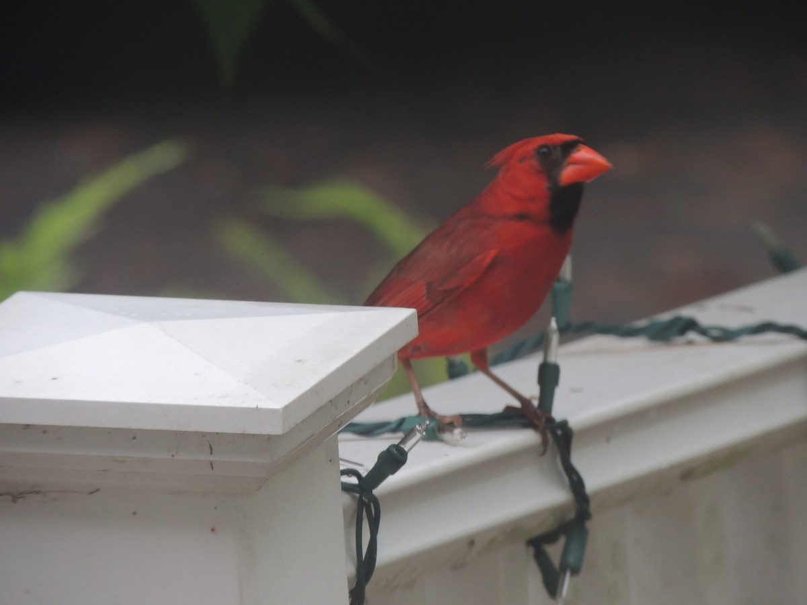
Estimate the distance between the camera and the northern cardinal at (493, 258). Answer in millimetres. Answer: 676 millimeters
